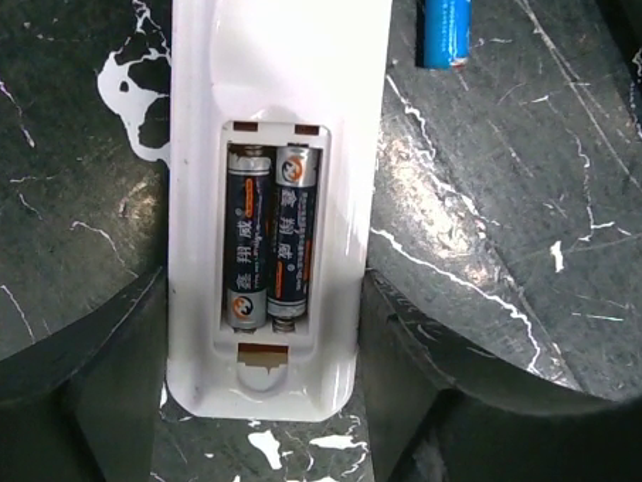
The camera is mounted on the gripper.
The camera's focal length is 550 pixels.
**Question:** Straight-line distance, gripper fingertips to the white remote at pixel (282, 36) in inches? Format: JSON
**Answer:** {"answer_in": 2.5}

